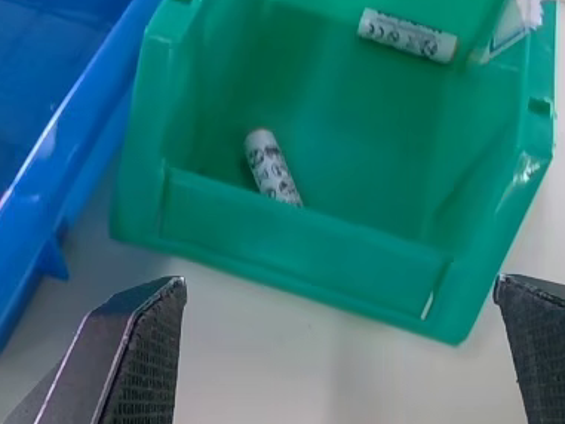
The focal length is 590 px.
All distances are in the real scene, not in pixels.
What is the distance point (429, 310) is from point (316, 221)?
52mm

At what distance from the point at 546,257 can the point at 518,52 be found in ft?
0.28

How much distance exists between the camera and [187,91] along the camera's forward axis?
0.20 m

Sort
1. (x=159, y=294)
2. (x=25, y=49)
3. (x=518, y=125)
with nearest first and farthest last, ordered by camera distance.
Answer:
(x=159, y=294) → (x=518, y=125) → (x=25, y=49)

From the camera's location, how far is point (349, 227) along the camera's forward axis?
0.19 m

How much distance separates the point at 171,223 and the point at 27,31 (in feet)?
0.40

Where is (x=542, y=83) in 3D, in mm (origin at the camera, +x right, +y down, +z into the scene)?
(83, -41, 194)

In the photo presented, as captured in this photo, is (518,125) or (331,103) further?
(331,103)

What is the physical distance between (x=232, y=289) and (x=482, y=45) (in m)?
0.16

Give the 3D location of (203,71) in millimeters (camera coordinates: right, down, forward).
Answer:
(-27, -48, 207)

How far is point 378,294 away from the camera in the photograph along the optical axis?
0.20m

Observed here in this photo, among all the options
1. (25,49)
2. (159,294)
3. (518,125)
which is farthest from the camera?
(25,49)

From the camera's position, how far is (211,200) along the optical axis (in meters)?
0.18

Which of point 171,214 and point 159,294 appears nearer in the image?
point 159,294

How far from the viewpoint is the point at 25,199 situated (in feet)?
0.49

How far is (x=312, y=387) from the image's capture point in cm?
19.1

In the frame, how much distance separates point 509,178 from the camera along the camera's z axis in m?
0.17

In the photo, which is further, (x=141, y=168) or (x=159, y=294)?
(x=141, y=168)

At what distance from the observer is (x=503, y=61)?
22.7 cm

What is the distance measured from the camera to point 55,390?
0.06 meters

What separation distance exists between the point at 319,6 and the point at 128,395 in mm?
260

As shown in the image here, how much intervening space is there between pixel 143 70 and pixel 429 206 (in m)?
0.13

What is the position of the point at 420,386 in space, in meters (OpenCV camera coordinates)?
(0.047, 0.060, 0.199)
